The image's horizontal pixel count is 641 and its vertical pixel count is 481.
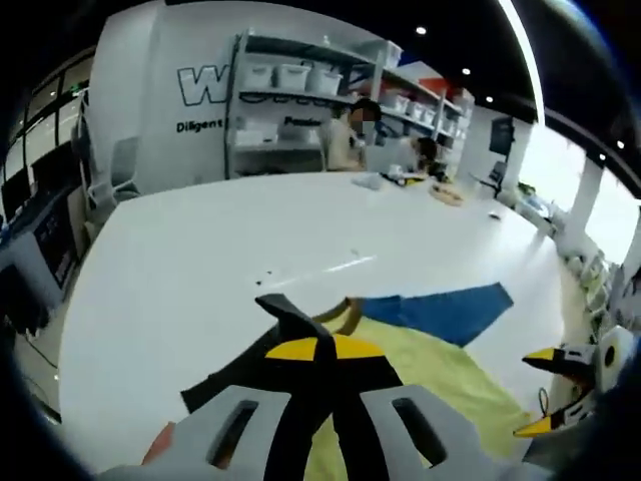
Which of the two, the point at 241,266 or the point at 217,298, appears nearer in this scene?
the point at 217,298

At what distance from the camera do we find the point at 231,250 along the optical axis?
16.97 inches

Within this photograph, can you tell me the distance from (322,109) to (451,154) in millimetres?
3150

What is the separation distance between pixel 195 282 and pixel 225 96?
7.468ft

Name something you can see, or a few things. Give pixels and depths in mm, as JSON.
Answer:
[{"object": "big white table", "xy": [200, 271], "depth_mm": 364}]

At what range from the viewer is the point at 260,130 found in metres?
1.782

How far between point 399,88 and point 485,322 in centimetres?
361.5

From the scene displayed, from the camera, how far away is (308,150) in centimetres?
249.2

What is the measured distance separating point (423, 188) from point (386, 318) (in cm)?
95.7

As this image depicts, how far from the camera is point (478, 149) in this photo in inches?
149.61

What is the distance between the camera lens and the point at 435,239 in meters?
0.595

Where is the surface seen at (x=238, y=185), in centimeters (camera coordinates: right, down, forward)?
(-32.9, -20.6, 74.3)

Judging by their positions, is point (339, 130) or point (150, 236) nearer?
point (150, 236)

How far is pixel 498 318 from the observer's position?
34.0cm

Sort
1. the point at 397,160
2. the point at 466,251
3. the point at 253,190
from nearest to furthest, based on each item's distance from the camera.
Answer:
the point at 466,251 < the point at 253,190 < the point at 397,160

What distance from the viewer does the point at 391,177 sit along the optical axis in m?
1.055

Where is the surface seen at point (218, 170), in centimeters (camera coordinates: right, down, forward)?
(-121.8, -79.1, 212.5)

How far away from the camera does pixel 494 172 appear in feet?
5.158
